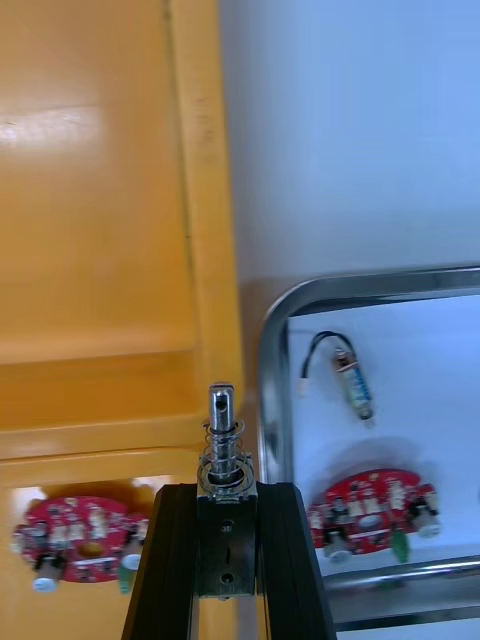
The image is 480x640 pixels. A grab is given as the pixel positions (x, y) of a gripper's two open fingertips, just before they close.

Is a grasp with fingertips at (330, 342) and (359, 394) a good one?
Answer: No

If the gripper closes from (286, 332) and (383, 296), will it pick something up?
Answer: No

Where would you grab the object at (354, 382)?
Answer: [[320, 388], [376, 369]]

